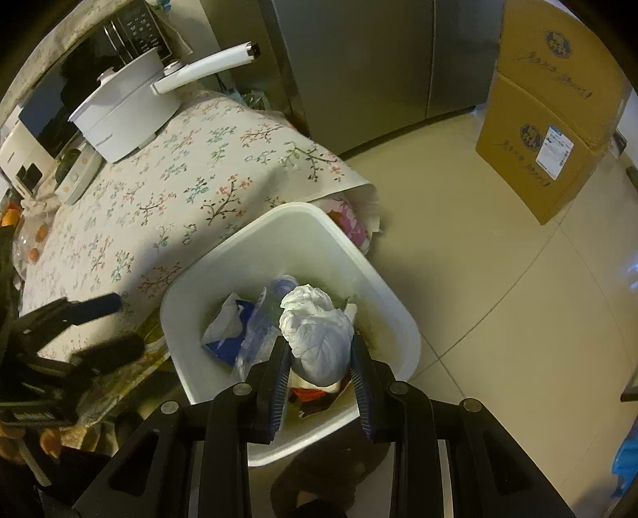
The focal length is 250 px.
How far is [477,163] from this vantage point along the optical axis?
566 millimetres

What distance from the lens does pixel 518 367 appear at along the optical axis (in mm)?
368

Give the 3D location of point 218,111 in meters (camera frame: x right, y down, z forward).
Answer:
(-0.171, -0.284, 0.315)

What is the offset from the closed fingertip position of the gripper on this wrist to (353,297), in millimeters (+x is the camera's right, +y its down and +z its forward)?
(37, -17, 155)

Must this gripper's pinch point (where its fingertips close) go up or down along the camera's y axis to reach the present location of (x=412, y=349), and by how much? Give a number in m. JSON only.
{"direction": "down", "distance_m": 0.022}

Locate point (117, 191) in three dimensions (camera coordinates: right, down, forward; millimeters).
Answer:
(-347, -151, 292)

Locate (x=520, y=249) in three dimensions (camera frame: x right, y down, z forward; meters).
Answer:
(0.496, -0.077, 0.458)

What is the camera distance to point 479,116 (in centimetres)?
65.5

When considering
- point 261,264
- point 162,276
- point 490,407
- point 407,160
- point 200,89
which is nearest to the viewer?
point 162,276

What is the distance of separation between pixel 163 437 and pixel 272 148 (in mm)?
268

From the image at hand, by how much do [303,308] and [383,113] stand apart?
62.6 centimetres

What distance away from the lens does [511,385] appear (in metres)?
0.358

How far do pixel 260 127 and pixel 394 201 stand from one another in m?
0.386

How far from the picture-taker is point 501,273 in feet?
1.471

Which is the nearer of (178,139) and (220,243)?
(220,243)

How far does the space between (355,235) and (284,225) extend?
0.116m

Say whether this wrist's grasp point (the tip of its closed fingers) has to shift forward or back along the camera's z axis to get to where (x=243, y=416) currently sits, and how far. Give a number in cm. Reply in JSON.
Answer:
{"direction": "back", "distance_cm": 6.1}

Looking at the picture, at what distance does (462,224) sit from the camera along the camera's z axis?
505 mm

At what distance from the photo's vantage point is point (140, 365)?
0.296 meters

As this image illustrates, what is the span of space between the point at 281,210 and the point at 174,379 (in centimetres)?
47.5

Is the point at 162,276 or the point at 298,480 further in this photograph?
the point at 298,480

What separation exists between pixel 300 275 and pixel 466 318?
0.342 meters

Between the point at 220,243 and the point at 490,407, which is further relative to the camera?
the point at 490,407

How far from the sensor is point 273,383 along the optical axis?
0.083 m

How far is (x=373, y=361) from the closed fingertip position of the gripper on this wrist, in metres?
0.040

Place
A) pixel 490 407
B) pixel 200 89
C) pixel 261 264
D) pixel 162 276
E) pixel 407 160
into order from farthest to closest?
pixel 407 160 > pixel 200 89 > pixel 490 407 > pixel 261 264 > pixel 162 276

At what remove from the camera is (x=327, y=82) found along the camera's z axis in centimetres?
38.0
